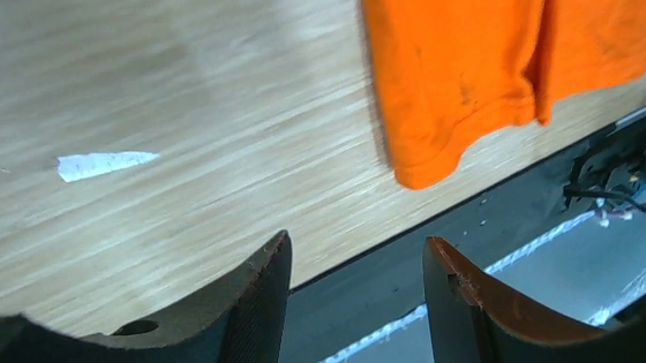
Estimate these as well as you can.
Q: Is the arm lined up on the orange t-shirt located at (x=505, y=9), give or take 30 mm?
A: no
Q: Left of the end effector or right of it, where's the small white scrap located at (x=75, y=167)?
A: It's left for the small white scrap located at (x=75, y=167).
Q: How far forward of the tool tip is the small white scrap located at (x=75, y=167), along the tool axis? [millimetres]
A: I'd say 37 mm.
Q: After going 300 mm forward, am I still short of the orange t-shirt?
A: no
